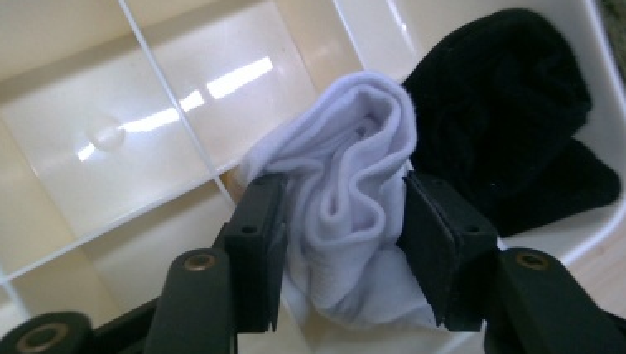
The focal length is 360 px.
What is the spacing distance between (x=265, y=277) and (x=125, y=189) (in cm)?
9.3

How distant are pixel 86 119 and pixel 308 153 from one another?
0.296 ft

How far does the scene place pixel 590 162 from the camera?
111mm

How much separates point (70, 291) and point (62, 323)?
0.234 feet

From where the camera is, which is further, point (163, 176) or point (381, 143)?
point (163, 176)

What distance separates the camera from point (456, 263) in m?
0.07

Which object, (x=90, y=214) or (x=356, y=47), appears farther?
(x=356, y=47)

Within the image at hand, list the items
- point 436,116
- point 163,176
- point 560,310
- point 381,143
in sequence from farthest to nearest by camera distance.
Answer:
point 163,176
point 436,116
point 381,143
point 560,310

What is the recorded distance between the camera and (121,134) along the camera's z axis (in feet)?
0.45

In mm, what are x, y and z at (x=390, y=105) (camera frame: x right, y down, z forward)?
(21, -19, 97)

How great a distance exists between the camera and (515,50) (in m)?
0.11

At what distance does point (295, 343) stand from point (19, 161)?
11.3 centimetres

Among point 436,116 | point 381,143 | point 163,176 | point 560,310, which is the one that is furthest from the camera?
point 163,176

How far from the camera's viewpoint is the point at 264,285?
7.1 centimetres

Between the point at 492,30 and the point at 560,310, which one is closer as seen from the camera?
the point at 560,310

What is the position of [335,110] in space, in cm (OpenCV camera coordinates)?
(0.6, -1.9, 10.0)

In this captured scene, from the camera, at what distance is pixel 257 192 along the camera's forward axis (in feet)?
0.27

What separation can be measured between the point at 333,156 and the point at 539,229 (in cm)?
7.3

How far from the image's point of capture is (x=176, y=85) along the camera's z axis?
14.2cm

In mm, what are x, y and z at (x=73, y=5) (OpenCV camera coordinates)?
(-70, -50, 104)

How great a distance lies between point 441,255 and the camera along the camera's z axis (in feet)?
0.24

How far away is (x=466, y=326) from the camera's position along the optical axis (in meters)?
0.07

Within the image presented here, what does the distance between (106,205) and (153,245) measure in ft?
0.07
